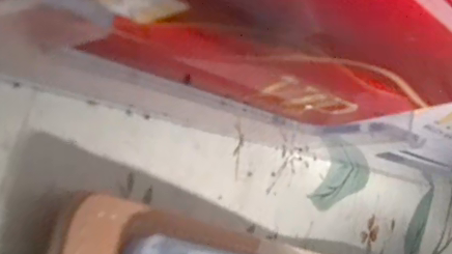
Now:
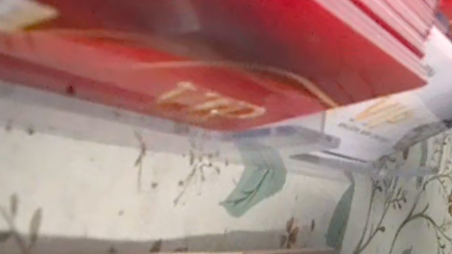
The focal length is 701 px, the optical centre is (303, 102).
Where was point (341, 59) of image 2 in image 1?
[436, 60]
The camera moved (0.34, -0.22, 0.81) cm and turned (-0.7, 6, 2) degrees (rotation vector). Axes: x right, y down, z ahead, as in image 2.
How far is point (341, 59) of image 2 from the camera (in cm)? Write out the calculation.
Match in image 1: (436, 60)
Lens distortion: small
Without the rotation = (436, 60) rotated by (0.7, -6, -2) degrees = (360, 49)
Disparity in x = 360 − 341 = 19 px
Pixels from centre = 360 − 303 = 57 px
Depth = (focal length × move right − pixels from centre × move ahead) ÷ disparity = (701 × 0.34 − 57 × 0.81) ÷ 19 = (238.34 − 46.17) ÷ 19 = 192.17 ÷ 19 = 10.1 cm
